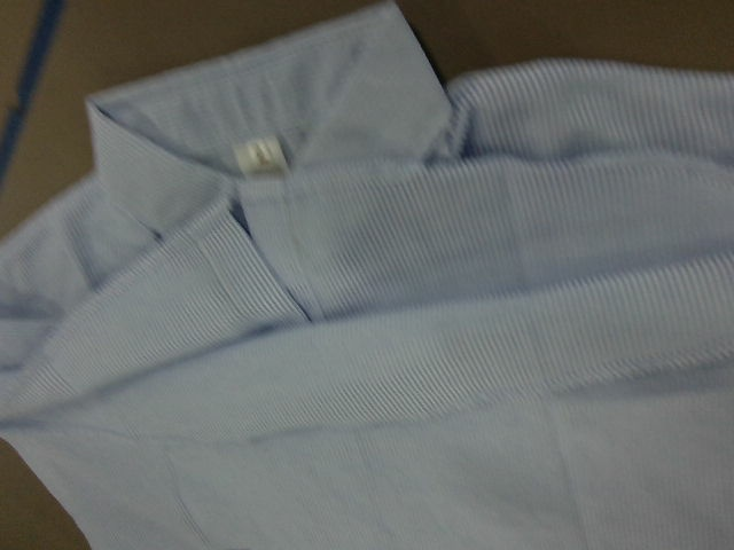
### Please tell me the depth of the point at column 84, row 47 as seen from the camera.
I'd estimate 24.2 centimeters.

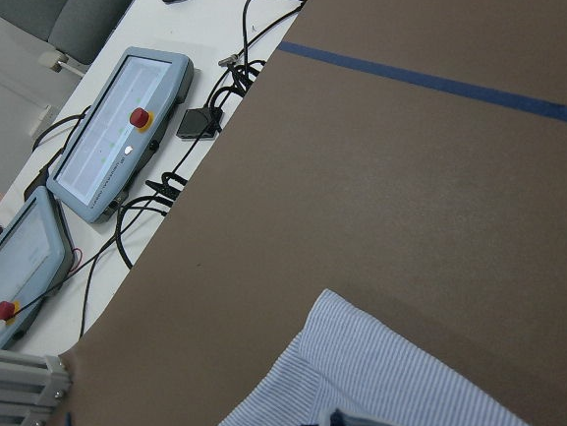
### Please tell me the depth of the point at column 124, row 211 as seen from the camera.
I'd estimate 49.9 centimeters.

